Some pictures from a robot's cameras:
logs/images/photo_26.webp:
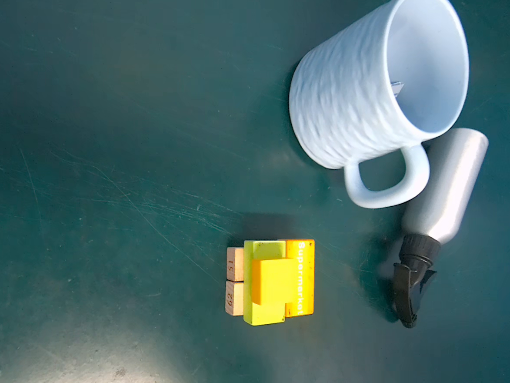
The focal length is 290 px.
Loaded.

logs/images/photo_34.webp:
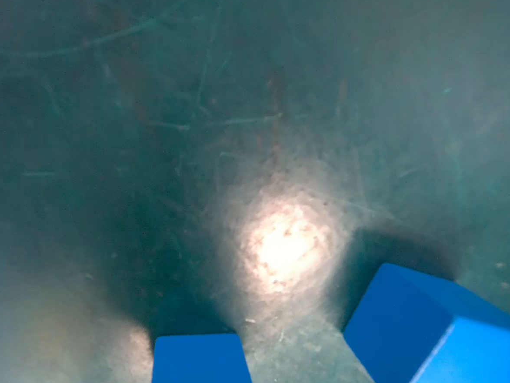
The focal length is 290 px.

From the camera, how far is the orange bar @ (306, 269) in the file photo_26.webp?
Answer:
24.2 centimetres
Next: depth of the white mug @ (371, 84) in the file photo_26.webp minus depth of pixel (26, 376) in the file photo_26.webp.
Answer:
7.2 centimetres
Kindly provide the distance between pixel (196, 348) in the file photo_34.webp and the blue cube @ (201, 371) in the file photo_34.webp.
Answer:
1.0 centimetres
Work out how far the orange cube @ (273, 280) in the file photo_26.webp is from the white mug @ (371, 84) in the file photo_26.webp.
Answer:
13.6 centimetres
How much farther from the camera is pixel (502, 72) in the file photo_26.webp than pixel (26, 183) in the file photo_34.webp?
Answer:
39.9 centimetres
